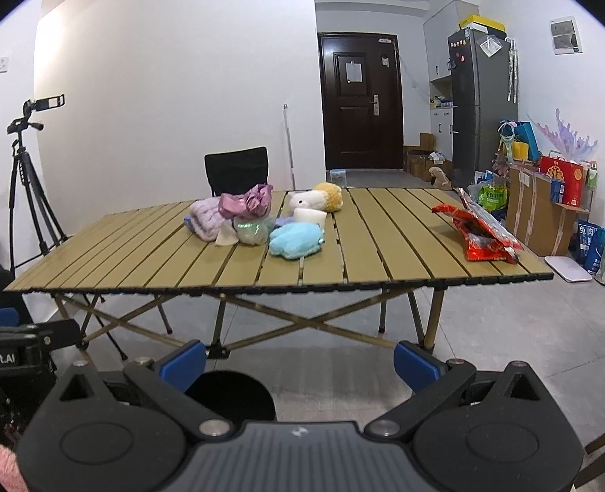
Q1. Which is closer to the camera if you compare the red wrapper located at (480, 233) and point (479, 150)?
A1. The red wrapper located at (480, 233).

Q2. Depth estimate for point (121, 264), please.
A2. 18.8 inches.

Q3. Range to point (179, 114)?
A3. 73.1 inches.

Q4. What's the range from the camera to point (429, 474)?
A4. 1.4 inches.

